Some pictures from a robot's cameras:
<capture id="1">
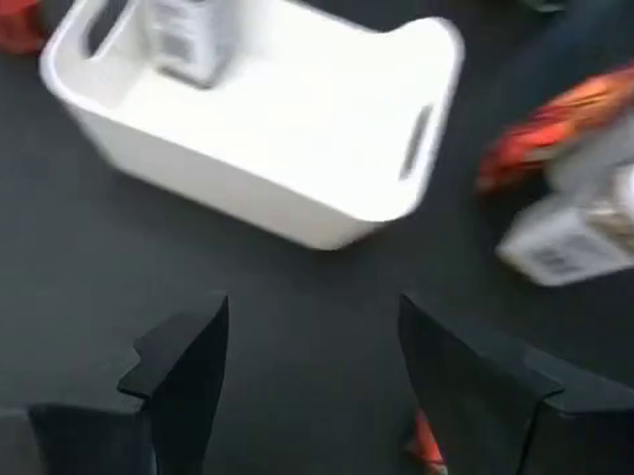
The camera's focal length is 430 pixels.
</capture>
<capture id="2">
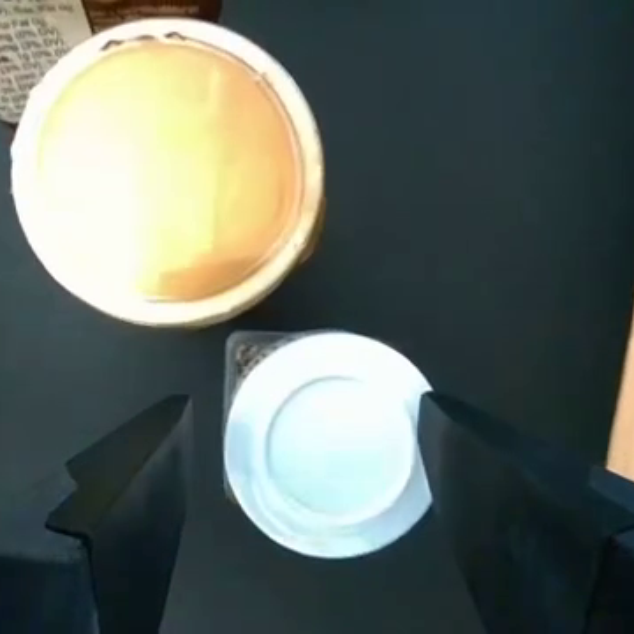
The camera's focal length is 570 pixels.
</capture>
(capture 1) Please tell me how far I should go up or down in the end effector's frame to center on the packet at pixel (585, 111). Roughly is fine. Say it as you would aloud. Four centimetres up
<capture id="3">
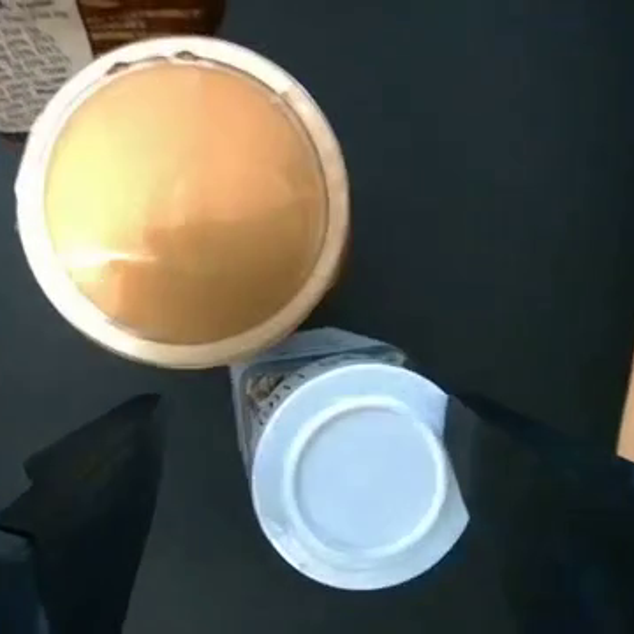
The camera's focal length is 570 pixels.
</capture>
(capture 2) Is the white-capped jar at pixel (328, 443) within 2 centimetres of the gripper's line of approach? Yes
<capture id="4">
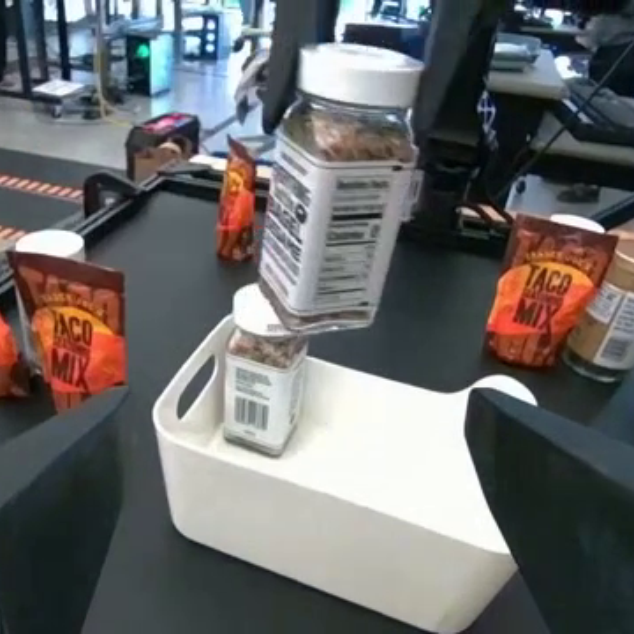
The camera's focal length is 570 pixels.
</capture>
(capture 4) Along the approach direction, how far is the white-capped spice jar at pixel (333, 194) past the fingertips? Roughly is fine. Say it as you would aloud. Twelve centimetres
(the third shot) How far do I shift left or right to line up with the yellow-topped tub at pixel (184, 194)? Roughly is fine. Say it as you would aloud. Two centimetres left
